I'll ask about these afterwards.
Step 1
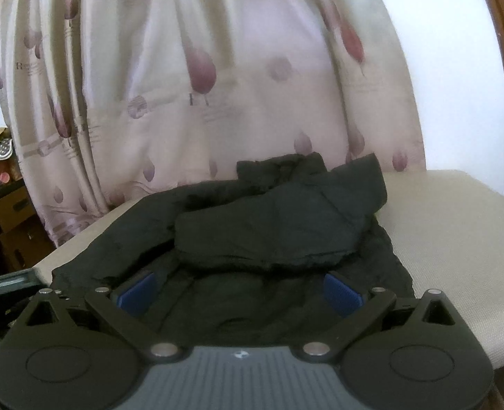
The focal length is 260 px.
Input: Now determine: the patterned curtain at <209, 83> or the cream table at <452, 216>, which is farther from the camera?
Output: the patterned curtain
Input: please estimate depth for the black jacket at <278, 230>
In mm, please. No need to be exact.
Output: 320 mm
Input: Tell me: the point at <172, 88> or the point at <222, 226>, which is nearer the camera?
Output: the point at <222, 226>
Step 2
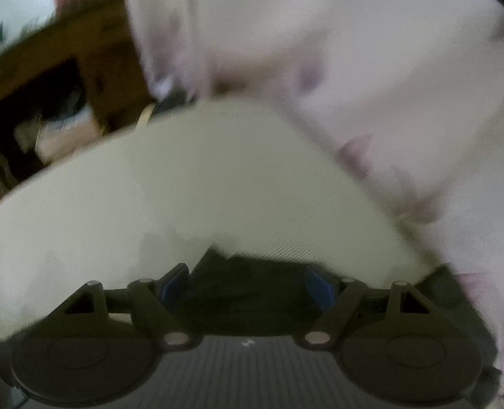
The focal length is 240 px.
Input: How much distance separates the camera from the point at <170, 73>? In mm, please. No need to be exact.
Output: 628 mm
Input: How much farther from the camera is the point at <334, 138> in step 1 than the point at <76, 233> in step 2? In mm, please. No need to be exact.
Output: 342 mm
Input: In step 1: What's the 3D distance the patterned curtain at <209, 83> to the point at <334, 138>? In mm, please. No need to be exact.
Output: 334 mm
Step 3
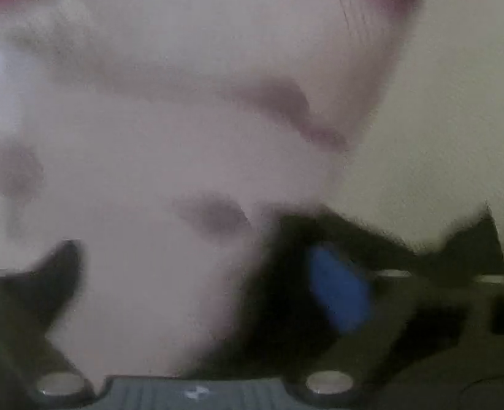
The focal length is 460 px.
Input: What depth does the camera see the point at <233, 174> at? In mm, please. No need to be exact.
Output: 369 mm
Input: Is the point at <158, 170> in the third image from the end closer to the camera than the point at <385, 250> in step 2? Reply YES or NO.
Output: NO
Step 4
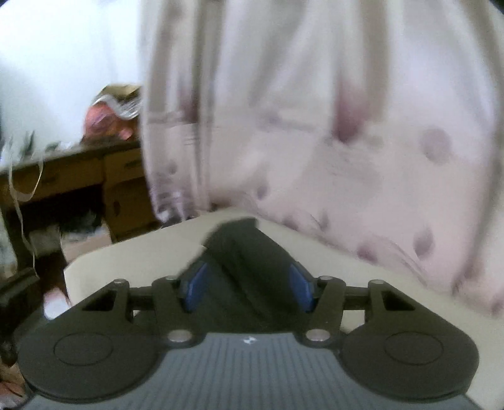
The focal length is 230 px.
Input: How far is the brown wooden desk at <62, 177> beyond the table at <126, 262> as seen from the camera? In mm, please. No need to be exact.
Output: 239 mm
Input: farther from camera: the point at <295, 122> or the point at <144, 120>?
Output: the point at <144, 120>
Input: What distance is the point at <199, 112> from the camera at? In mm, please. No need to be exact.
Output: 743 mm
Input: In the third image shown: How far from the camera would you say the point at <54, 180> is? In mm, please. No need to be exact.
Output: 360 mm
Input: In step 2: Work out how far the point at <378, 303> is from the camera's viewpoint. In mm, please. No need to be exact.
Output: 72 mm
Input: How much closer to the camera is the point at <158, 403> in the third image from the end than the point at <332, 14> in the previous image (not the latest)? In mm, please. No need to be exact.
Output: 300 mm
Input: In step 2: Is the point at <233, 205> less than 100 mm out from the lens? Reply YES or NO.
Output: NO
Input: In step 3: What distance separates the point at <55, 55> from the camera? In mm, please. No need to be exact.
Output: 313 mm
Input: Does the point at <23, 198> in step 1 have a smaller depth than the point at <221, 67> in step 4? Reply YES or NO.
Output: NO
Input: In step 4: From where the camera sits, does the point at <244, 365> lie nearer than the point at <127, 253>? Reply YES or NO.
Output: YES
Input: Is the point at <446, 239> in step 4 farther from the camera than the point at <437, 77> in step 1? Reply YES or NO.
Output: NO
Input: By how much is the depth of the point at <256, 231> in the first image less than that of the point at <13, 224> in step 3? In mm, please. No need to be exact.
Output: 50 mm
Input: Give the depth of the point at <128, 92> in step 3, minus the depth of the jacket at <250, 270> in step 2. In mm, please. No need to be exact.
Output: 116 mm
